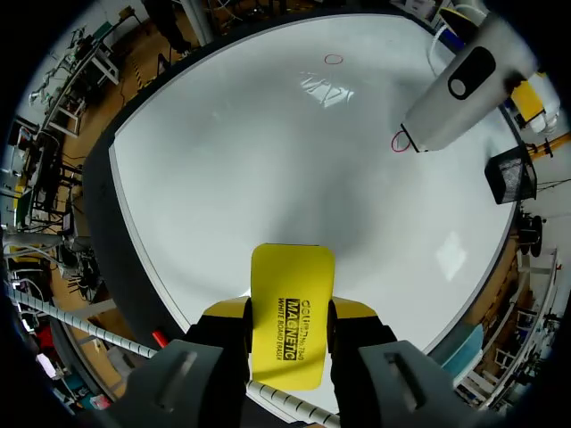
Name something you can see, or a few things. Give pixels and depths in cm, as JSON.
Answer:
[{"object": "eraser", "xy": [293, 311], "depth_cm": 9.0}]

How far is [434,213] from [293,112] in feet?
0.687

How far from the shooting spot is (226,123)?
19.6 centimetres

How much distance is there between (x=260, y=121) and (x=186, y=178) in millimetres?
108

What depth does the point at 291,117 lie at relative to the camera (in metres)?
0.194

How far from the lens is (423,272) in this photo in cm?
17.5

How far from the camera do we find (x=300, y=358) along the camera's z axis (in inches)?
3.35

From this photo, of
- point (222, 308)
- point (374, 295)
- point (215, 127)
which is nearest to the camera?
point (222, 308)

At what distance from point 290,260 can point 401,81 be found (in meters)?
0.314

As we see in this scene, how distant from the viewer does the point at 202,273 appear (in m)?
0.180

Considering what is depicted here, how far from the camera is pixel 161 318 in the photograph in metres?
0.178

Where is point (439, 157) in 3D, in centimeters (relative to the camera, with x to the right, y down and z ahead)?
(20.4, -8.3, 18.7)

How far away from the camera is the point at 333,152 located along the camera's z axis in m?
0.189

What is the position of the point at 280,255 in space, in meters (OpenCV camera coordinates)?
(-0.005, 0.019, 0.094)

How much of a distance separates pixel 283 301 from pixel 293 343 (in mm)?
26

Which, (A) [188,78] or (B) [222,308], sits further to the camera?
(A) [188,78]

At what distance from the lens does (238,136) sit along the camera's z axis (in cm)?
19.3

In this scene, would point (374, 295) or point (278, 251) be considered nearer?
point (278, 251)
